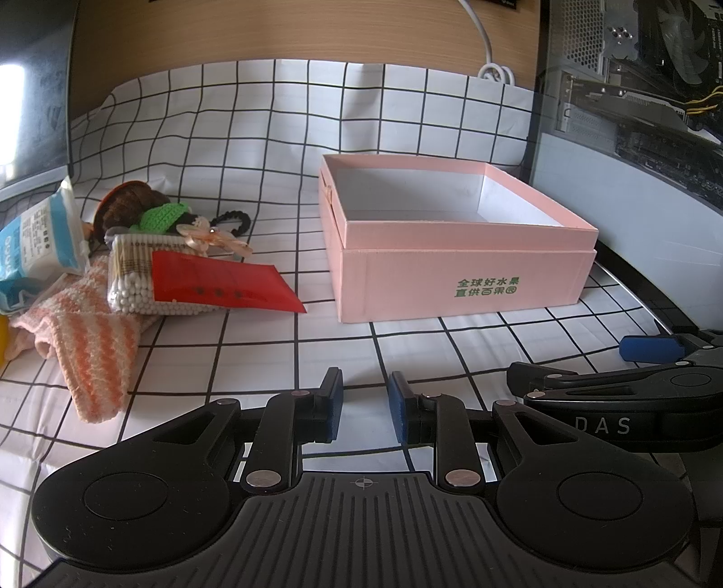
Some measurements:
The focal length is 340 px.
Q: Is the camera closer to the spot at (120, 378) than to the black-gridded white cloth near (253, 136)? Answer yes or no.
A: Yes
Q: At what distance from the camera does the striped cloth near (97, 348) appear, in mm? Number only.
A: 140
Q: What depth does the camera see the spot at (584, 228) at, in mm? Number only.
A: 207
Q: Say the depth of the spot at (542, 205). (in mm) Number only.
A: 274
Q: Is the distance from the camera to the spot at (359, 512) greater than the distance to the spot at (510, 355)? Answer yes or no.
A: No
